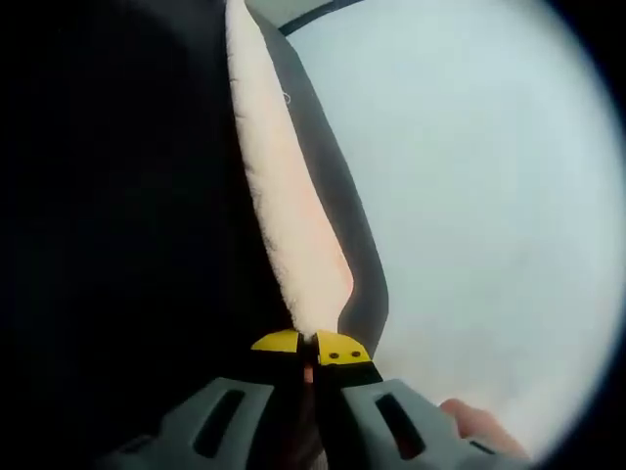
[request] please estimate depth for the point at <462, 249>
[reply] around 0.458 m
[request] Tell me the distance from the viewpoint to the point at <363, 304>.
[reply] around 0.340 m
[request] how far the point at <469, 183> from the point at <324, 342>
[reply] around 0.583 m
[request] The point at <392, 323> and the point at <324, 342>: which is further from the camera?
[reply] the point at <392, 323>
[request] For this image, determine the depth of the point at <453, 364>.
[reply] around 0.444 m
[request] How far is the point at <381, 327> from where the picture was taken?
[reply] around 0.413 m
